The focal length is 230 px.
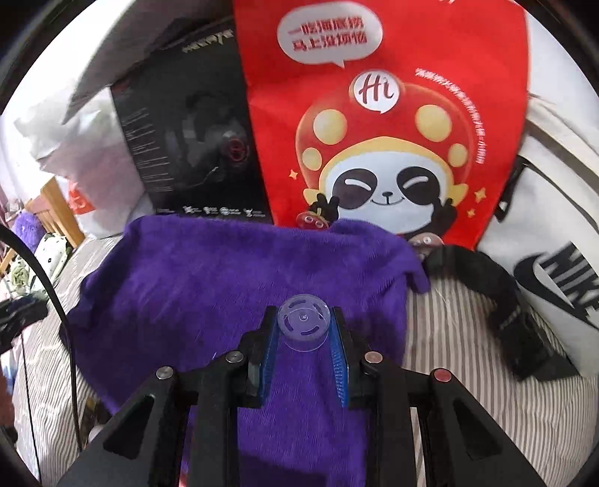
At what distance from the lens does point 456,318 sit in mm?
171

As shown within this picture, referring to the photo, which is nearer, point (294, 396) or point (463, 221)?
point (294, 396)

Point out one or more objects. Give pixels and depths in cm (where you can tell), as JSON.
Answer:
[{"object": "red panda bag", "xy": [381, 124], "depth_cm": 14.4}, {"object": "purple towel", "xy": [224, 281], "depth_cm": 21.6}, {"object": "white Nike bag", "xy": [553, 232]}, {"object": "black strap", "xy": [498, 299], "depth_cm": 15.6}, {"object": "clear round plastic cap", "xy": [304, 324]}]

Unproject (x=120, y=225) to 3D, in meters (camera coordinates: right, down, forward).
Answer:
(-0.309, -0.048, 0.294)

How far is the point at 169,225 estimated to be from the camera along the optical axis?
24.6cm

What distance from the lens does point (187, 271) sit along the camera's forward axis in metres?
0.230

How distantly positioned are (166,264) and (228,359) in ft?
0.722

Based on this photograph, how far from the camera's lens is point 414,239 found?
8.15 inches

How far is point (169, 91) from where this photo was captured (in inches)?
6.44

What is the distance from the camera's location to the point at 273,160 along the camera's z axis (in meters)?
0.194

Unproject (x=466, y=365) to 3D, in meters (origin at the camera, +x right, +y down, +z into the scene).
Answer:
(0.135, 0.093, 0.140)

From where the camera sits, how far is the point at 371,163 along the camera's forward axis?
0.549ft

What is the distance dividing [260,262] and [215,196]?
111mm

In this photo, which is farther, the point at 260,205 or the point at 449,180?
the point at 260,205

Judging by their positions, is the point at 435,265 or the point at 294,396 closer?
the point at 294,396

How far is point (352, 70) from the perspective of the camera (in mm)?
122

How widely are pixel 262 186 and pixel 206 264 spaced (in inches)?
4.03

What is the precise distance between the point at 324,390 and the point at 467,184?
201 mm
